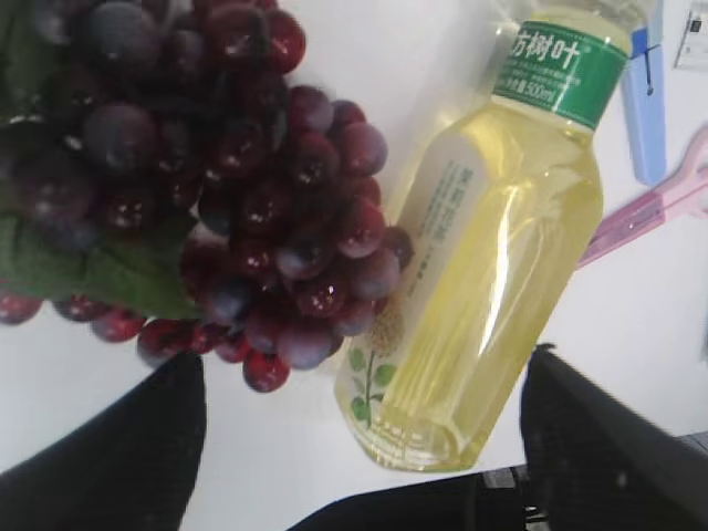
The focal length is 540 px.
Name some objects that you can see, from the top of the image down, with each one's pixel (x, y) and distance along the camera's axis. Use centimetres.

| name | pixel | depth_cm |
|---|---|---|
| red grape bunch | [146, 118] | 13.7 |
| pink scissors | [682, 194] | 28.8 |
| yellow tea bottle | [501, 209] | 18.9 |

